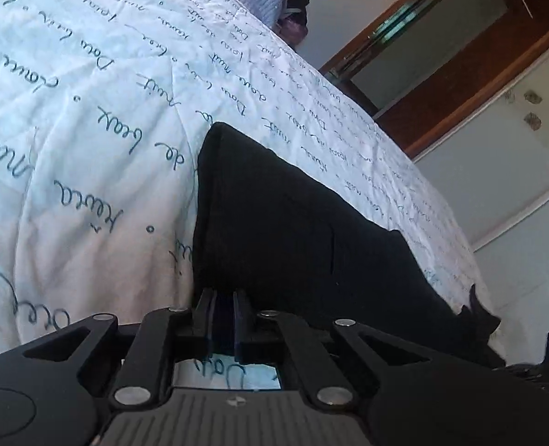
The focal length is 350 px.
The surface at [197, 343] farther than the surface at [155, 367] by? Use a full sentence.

The depth gap between the surface at [155, 367] and the farther surface at [197, 343] is 3.0 cm.

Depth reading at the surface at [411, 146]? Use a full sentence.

The range from the camera to the surface at [411, 146] is 187.6 cm.

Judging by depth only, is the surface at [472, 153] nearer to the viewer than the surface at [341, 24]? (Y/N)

Y

